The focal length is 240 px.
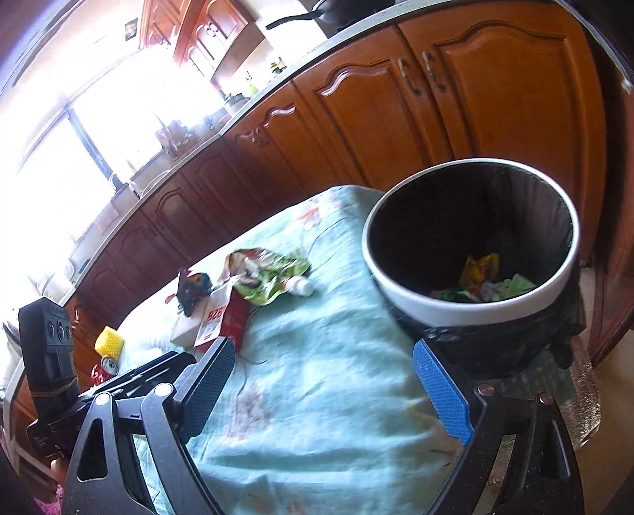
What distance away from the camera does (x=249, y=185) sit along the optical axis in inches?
62.76

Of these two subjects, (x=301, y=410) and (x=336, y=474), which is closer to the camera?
(x=336, y=474)

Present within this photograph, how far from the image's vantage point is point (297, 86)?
0.698 m

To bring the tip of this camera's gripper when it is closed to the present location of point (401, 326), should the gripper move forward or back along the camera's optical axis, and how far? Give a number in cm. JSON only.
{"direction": "forward", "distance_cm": 4.7}

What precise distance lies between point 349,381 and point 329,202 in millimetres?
281

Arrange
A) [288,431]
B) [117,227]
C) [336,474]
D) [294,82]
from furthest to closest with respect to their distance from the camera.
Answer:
[117,227] > [294,82] > [288,431] > [336,474]

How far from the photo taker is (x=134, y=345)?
45.4cm

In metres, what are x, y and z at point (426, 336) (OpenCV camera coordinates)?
(0.074, 0.046, 0.158)

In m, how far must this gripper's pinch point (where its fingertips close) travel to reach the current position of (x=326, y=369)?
0.057

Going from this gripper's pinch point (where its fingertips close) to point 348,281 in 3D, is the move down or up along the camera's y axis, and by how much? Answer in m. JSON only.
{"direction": "up", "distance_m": 0.028}

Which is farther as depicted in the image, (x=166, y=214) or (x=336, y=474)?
(x=166, y=214)

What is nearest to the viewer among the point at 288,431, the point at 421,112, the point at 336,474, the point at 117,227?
the point at 336,474

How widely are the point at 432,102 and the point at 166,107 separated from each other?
2286mm

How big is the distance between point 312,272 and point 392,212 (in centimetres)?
11.0

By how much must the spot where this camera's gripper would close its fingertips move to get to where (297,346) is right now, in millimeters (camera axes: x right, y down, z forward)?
(-22, 29, 75)

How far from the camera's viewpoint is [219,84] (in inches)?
62.75

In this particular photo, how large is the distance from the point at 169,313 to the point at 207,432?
33.4 cm

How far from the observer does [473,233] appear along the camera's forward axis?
27.4 centimetres

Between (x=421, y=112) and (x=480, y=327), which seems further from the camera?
(x=421, y=112)

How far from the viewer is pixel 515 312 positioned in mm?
115

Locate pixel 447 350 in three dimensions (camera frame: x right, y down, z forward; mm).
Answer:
(85, 53, 143)

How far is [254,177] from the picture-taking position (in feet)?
5.115

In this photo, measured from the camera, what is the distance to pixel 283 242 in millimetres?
359

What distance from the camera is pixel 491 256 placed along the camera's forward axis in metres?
0.278

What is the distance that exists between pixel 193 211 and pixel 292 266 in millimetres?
1477

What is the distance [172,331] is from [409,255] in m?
0.339

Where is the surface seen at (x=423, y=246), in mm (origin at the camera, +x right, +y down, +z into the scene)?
(124, -30, 281)
